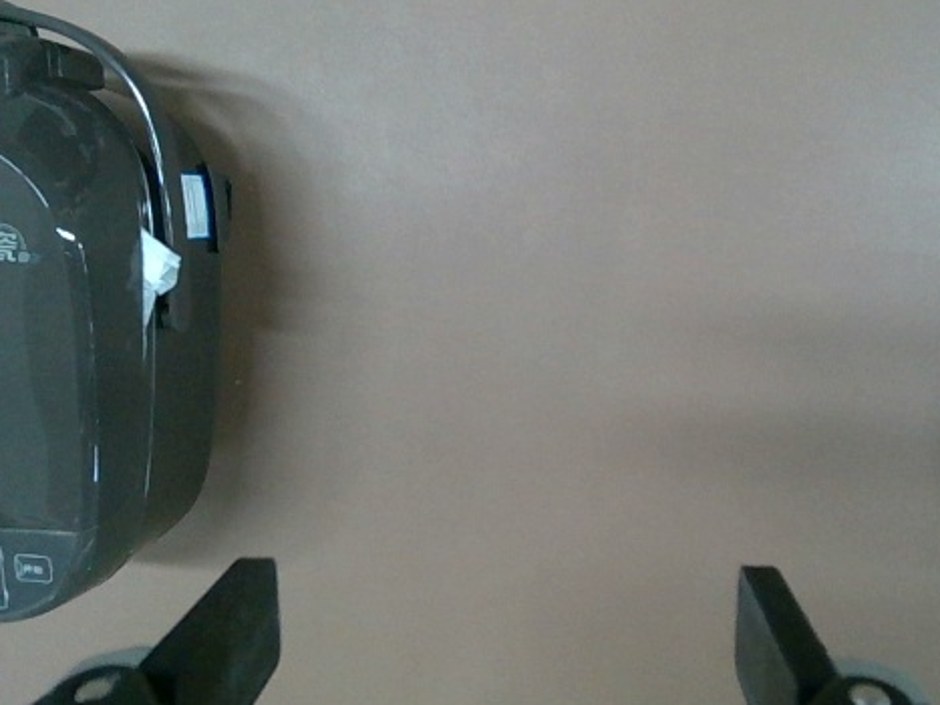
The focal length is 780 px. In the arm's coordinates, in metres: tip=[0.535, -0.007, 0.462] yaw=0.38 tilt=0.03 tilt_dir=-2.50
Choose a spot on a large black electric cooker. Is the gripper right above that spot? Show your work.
Large black electric cooker: at (29, 305)
Going straight down, the gripper lands at: (564, 333)
Offset right in the image: about -0.301 m
Offset up in the image: about 0.046 m
Image right, in the arm's axes = (cos(yaw), sin(yaw)) = (cos(0.38), sin(0.38)) = (0.929, 0.371)
Image up, in the arm's axes = (-sin(yaw), cos(yaw)) = (-0.371, 0.929)
Move = offset right * image right + offset up * image up = -0.301 * (0.929, 0.371) + 0.046 * (-0.371, 0.929) = (-0.297, -0.069) m
New position = tip + move = (0.535, -0.007) + (-0.297, -0.069) = (0.238, -0.076) m
Length of the move = sqrt((-0.297)^2 + (-0.069)^2) = 0.305 m
Lined up (within 0.02 m)? 0.305 >= 0.02, so no
